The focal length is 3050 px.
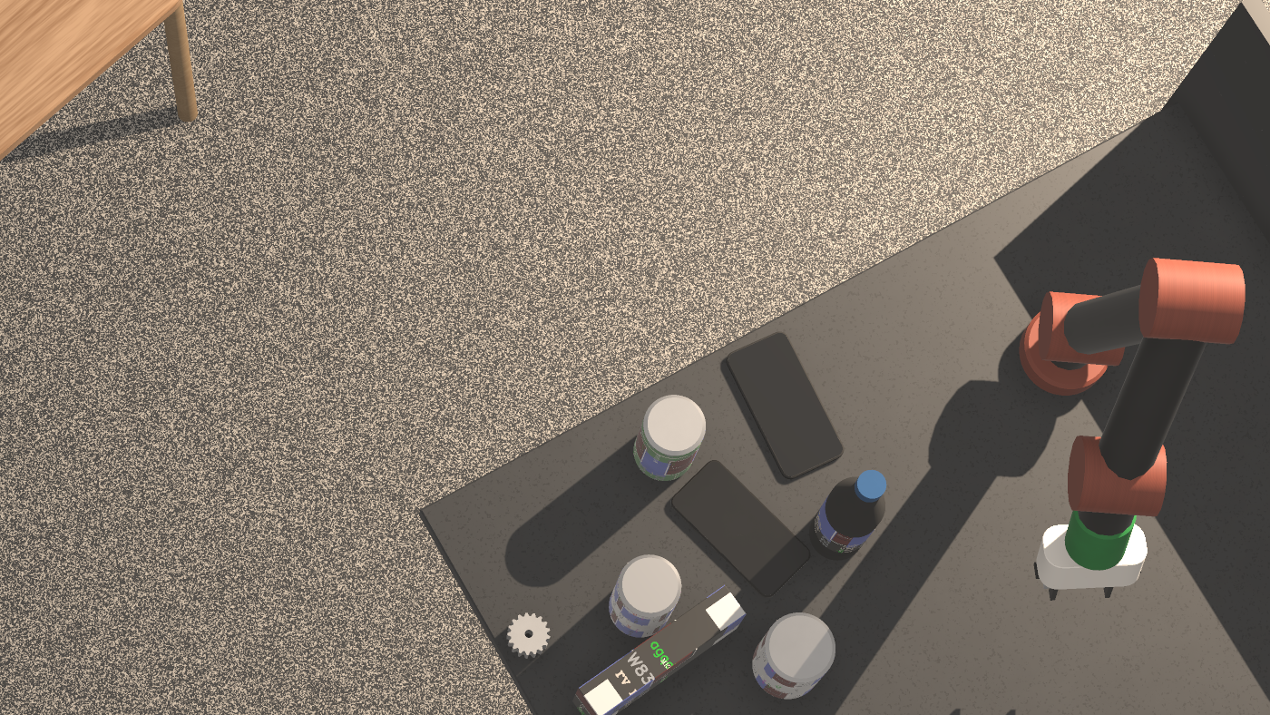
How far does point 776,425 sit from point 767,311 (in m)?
1.015

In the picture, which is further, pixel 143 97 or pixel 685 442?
pixel 143 97

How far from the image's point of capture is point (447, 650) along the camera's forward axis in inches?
163.36

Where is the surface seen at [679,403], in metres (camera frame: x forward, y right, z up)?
(3.196, 0.047, -0.048)

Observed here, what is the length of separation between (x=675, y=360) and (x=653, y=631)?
43.60 inches

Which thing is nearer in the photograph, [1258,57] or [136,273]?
[1258,57]

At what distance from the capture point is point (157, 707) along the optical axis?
161.12 inches

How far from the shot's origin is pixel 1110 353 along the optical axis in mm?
3258

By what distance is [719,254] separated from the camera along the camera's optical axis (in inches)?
170.82

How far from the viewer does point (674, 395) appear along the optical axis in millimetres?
3201

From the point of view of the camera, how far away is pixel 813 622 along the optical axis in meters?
3.157

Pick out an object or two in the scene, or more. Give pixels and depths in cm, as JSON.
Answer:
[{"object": "gear", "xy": [522, 641], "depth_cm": 321.4}]

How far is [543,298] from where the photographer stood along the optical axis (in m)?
4.297

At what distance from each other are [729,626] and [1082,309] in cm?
49.4

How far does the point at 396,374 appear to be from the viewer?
4.248m

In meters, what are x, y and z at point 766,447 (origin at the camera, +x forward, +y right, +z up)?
(3.318, 0.144, -0.098)

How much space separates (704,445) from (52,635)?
1204 mm
